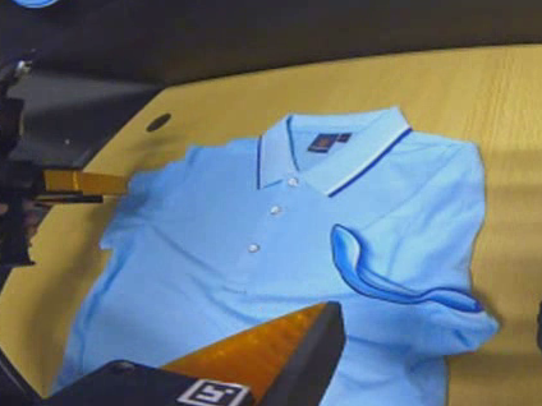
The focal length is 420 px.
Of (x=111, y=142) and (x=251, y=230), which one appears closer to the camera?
(x=251, y=230)

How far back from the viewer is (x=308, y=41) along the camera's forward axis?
0.559 metres

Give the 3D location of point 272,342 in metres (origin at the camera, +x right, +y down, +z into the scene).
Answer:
(-0.003, 0.050, 0.124)

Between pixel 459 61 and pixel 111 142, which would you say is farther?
pixel 111 142

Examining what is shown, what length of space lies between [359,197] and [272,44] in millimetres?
357

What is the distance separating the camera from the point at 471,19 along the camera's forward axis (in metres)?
0.408

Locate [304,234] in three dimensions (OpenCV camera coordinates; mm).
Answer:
(31, 33, 379)

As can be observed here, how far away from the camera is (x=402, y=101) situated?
1.469 feet

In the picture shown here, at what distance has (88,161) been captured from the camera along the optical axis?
843 millimetres

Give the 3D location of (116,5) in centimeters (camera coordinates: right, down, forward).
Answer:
(-28.8, -33.6, 57.4)

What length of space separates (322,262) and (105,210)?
1.413 feet

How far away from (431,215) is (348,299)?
10.3cm

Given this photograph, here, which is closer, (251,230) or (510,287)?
(510,287)

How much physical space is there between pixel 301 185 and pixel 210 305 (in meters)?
0.166

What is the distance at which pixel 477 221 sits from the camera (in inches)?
11.42

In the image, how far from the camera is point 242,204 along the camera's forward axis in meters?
0.452

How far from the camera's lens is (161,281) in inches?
17.41

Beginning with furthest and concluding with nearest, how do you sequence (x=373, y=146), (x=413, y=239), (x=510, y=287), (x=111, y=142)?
(x=111, y=142), (x=373, y=146), (x=413, y=239), (x=510, y=287)

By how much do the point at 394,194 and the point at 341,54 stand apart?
324 mm

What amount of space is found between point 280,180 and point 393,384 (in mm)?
264

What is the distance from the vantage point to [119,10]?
58.6 cm

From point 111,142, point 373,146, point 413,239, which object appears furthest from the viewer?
point 111,142

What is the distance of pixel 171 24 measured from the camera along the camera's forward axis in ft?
1.968
